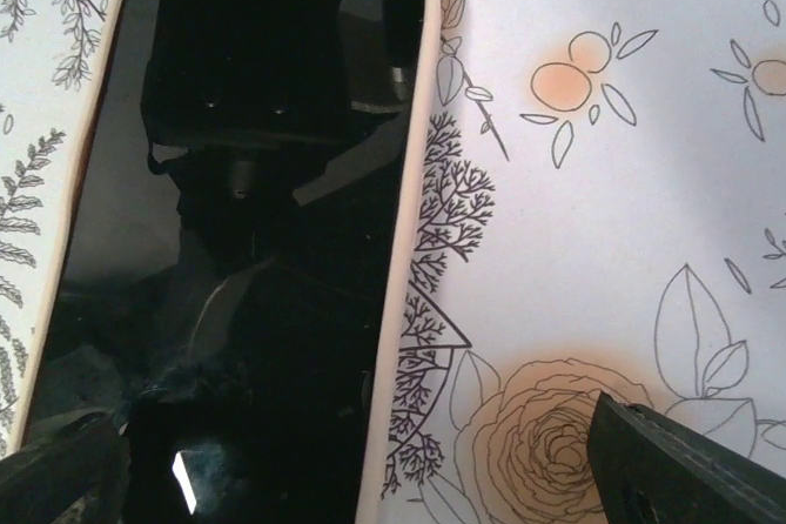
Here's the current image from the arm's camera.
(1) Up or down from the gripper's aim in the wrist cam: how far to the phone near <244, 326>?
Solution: 1.5 cm up.
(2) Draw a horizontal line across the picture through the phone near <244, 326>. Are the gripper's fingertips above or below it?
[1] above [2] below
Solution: 2
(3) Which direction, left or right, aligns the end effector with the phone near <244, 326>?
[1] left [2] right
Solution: 1
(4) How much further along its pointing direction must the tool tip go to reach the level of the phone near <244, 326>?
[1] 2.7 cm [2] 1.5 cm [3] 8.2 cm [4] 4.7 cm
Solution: 2
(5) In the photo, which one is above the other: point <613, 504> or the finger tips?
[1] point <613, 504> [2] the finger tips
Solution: 2
